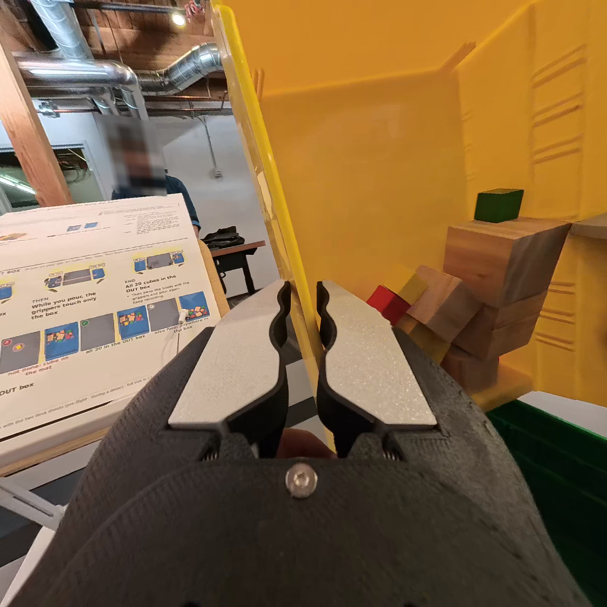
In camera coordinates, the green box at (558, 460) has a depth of 9 inches.
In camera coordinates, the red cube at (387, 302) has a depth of 7 inches.
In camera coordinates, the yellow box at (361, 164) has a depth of 7 inches.
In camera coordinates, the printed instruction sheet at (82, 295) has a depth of 11 inches.
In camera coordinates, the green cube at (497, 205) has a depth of 7 inches.
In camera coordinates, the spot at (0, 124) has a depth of 103 inches.
